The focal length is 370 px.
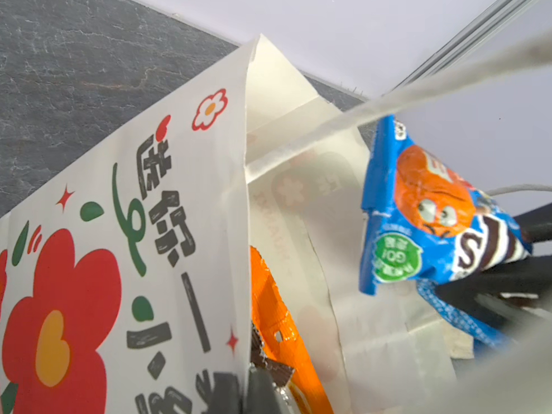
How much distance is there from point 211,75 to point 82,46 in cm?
40.6

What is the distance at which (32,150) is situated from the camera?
0.357 m

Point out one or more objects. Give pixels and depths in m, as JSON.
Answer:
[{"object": "orange packet", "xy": [277, 335], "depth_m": 0.228}]

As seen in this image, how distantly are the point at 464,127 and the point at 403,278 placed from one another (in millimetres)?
844

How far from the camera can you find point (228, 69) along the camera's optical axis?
146 millimetres

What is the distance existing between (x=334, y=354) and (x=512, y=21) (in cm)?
84.0

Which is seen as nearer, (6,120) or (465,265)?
(465,265)

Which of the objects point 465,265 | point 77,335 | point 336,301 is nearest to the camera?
point 465,265

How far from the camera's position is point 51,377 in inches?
6.44

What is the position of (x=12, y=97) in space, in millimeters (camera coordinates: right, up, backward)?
(-281, 108, -366)

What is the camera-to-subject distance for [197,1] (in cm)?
62.3

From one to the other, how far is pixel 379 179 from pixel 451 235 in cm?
2.8

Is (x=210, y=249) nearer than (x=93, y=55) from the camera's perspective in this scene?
Yes

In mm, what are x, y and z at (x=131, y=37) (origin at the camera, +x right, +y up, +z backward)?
(-212, 232, -517)

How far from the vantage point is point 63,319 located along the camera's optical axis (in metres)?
0.167

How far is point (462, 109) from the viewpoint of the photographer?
2.865 feet

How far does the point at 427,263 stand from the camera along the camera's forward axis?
0.420ft

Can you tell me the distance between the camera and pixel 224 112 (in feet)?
0.436
